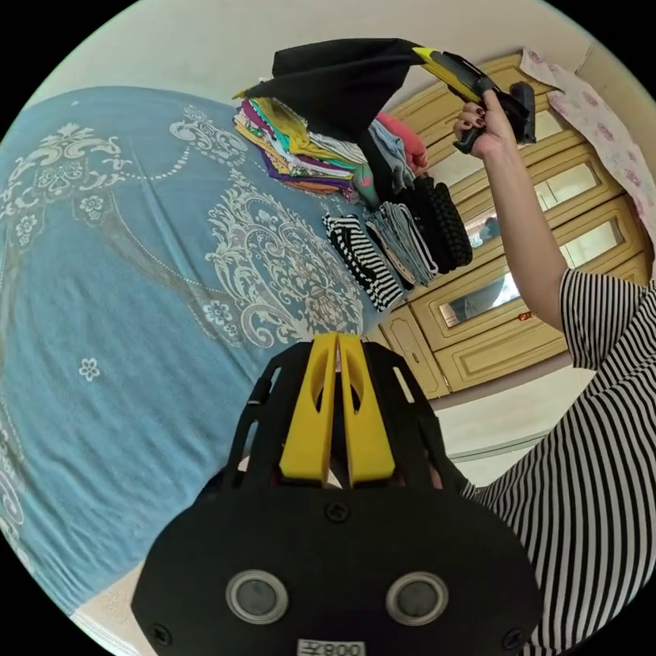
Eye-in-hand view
Input: Which one is more distant from the lens: the surface at (260, 295) or the surface at (455, 213)?
Output: The surface at (455, 213).
Input: Which one is more distant from the lens: the surface at (178, 252) or the surface at (180, 478)?
Output: The surface at (178, 252).
Input: Which one is more distant from the lens: the surface at (215, 471) or the surface at (220, 365)?
Output: The surface at (220, 365).
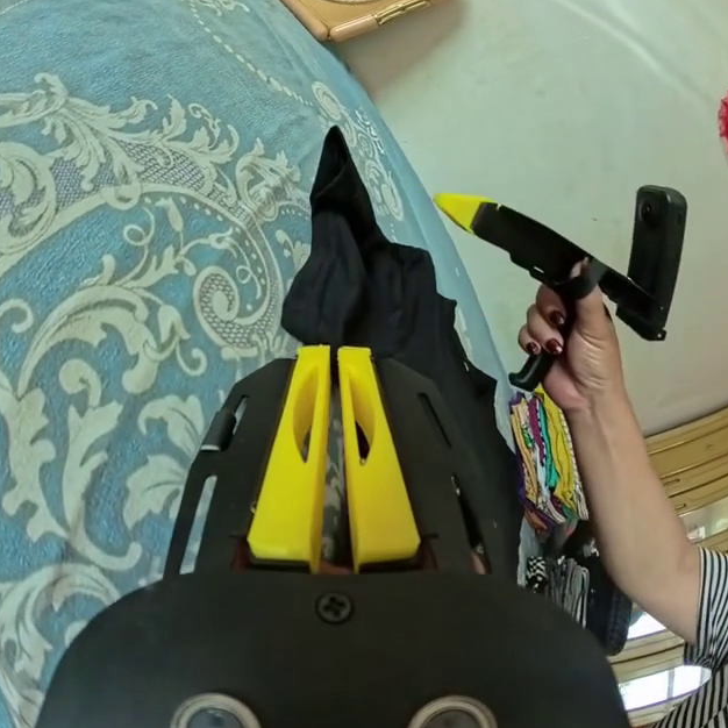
Input: Which one is more distant from the lens: the surface at (216, 273) or the surface at (561, 521)?
Output: The surface at (561, 521).
Input: Which one is more distant from the lens: the surface at (65, 427) or the surface at (278, 225)?
Output: The surface at (278, 225).
Input: Which one is more distant from the lens: the surface at (435, 245) or the surface at (585, 593)?
Output: The surface at (585, 593).
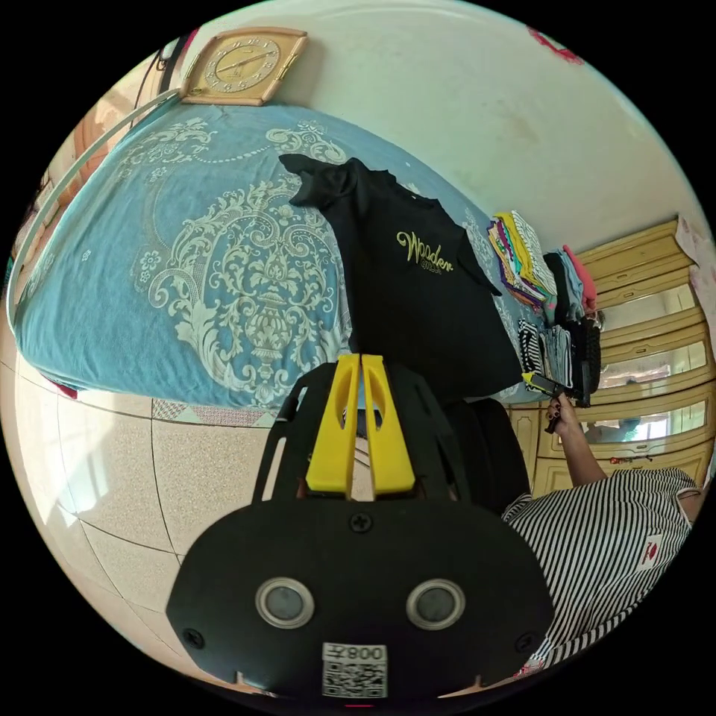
Input: Which one is more distant from the lens: the surface at (371, 225) or the surface at (196, 306)?
Output: The surface at (371, 225).
Input: Which one is more distant from the lens: the surface at (227, 275) or the surface at (189, 388)?
Output: The surface at (227, 275).
Input: Which one is more distant from the lens: the surface at (334, 314) or the surface at (218, 440)?
Output: The surface at (218, 440).
